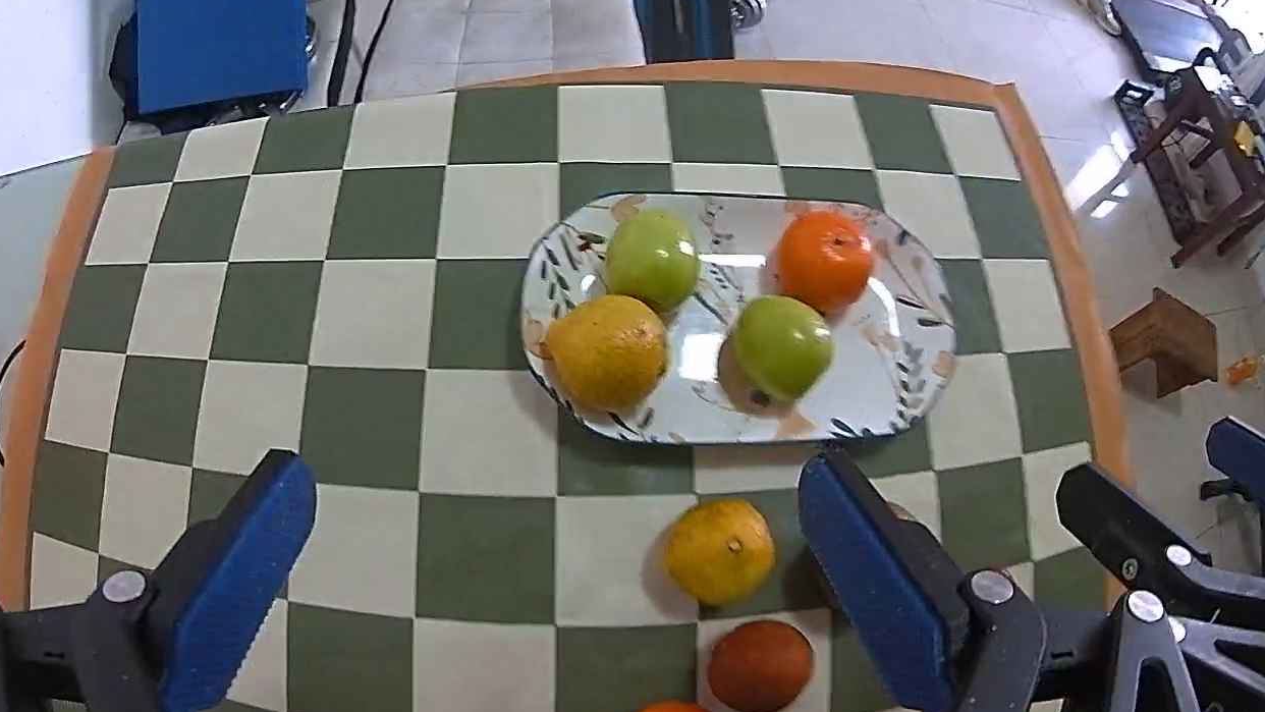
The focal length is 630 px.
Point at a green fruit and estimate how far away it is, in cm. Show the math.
Location: (653, 262)
Opposite edges: (610, 240), (696, 275)
Size in pixels = √((696 - 610)² + (275 - 240)²) = 93 px
Actual size ≈ 5.3 cm
Distance = focal length · actual size / size in pixels = 630 · 5.3 / 93 = 35.9 cm
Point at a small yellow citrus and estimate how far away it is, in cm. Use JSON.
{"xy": [721, 552], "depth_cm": 27.6}
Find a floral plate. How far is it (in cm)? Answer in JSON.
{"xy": [896, 336], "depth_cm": 36.4}
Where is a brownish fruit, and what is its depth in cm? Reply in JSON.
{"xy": [761, 662], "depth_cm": 25.5}
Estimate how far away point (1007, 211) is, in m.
0.412
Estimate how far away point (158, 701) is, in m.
0.048
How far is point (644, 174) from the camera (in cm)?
43.4
